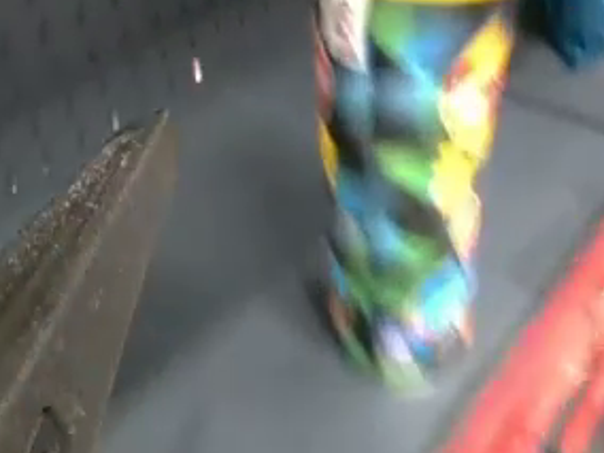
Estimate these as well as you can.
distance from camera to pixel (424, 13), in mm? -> approximately 190 mm
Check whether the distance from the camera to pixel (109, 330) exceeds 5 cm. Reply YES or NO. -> YES
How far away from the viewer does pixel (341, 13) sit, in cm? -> approximately 20.3 cm
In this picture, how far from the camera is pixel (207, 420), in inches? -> approximately 12.7 in
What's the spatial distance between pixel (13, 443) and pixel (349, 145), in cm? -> approximately 17.3 cm
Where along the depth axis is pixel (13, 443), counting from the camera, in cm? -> approximately 7.8 cm
